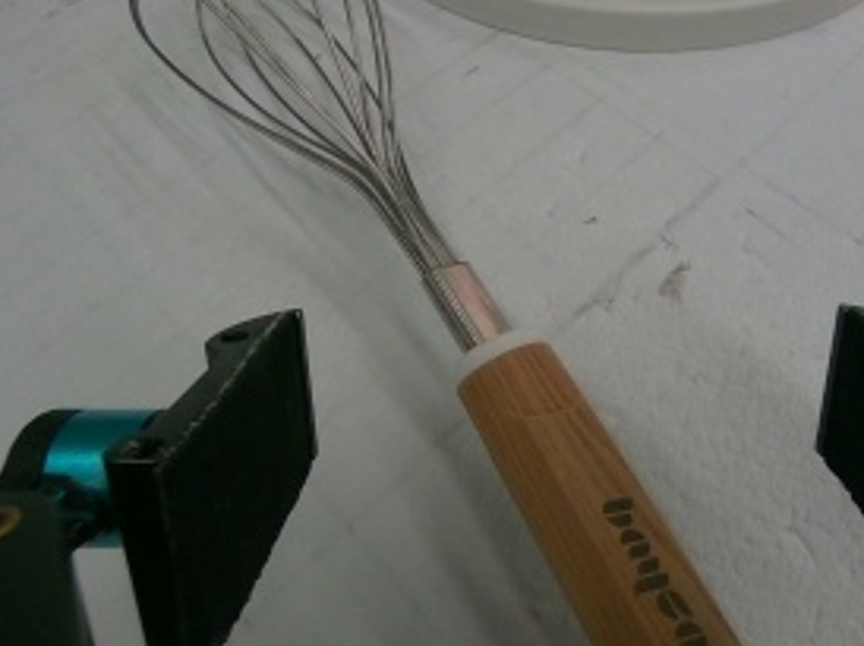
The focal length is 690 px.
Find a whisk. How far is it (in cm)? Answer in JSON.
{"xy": [285, 61], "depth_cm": 19.2}
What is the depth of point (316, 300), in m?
0.155
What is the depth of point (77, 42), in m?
0.198
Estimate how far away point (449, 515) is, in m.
0.131
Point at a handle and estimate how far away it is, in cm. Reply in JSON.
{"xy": [651, 616], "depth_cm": 10.2}
